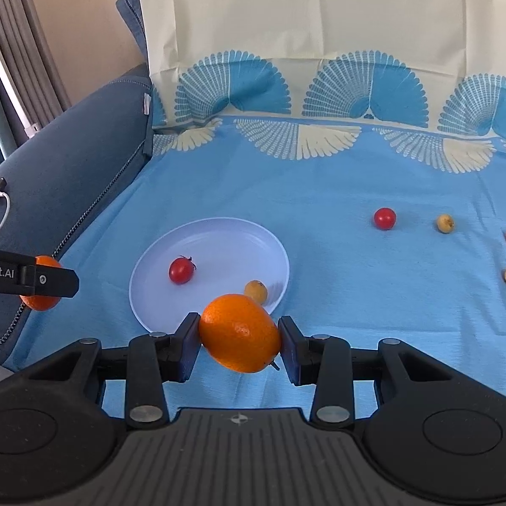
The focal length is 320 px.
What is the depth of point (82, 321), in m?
0.36
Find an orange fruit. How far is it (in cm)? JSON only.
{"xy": [238, 331], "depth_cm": 12.0}
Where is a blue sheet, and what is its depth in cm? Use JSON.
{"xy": [419, 285], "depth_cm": 33.5}
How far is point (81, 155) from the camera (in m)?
0.48
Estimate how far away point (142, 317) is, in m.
0.35
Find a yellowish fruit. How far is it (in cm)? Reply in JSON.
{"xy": [259, 289], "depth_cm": 34.9}
